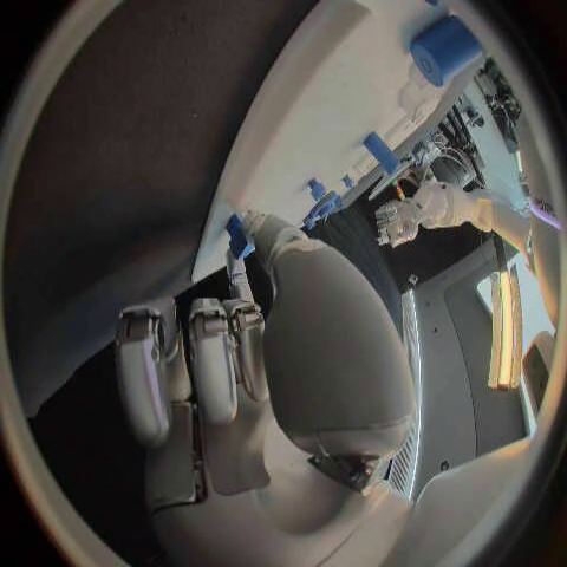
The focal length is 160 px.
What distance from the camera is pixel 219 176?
8.8 cm

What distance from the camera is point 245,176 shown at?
0.080 metres

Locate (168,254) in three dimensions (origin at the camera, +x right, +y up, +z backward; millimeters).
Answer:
(-90, 19, -110)

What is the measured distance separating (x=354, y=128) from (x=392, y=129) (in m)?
0.154

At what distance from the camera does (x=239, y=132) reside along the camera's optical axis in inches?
2.75

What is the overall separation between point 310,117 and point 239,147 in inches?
1.56

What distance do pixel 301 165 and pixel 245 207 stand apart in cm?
4.7

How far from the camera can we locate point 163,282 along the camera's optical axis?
0.136m

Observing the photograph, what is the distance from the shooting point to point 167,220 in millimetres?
84

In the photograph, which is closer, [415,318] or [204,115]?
[204,115]

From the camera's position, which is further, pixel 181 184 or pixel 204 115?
pixel 181 184

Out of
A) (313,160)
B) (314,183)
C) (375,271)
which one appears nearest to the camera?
(313,160)

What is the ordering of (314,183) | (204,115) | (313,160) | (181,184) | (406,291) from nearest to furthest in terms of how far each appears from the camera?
1. (204,115)
2. (181,184)
3. (313,160)
4. (314,183)
5. (406,291)

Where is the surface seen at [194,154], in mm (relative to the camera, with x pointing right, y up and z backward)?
(-42, 52, -63)

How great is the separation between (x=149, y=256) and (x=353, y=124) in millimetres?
169

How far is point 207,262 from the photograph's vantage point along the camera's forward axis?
163 millimetres

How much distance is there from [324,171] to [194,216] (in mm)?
118

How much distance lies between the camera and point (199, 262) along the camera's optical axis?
0.491ft

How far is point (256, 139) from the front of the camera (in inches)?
2.66

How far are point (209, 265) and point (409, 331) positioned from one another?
2.646 m

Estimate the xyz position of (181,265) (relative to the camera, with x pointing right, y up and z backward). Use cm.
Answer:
(-9.5, 1.4, -13.8)

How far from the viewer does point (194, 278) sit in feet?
0.558

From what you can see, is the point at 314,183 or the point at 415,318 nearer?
the point at 314,183
